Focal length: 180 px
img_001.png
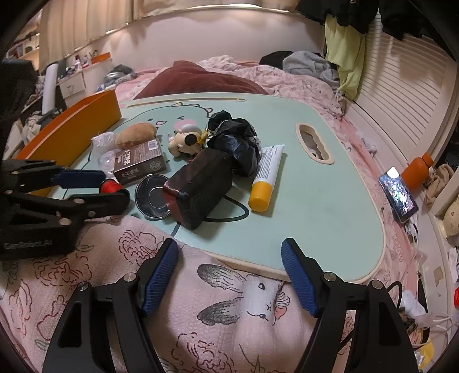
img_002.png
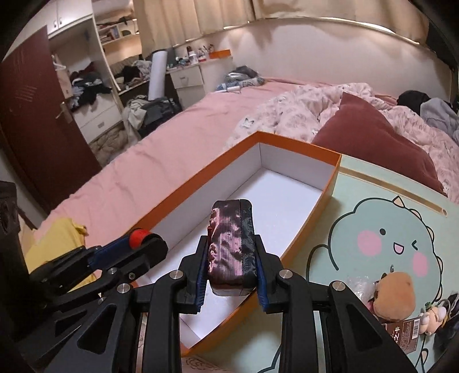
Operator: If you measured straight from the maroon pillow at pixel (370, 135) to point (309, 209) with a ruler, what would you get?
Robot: 21.8 centimetres.
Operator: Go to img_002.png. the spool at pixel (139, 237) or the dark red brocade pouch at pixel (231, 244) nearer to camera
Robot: The dark red brocade pouch.
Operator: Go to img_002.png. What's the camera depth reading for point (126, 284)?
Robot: 6.5 centimetres.
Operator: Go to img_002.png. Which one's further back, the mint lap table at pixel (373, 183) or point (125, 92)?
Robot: Point (125, 92).
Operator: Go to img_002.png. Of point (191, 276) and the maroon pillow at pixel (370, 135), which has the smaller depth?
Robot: Point (191, 276).
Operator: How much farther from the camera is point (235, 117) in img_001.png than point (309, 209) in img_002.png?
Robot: 5.9 centimetres.
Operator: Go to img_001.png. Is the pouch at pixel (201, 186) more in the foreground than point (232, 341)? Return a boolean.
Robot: False
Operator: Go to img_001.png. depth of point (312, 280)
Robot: 6.9 centimetres.
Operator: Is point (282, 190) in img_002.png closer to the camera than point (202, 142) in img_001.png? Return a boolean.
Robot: False
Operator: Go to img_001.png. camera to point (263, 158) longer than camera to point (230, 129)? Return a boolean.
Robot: True
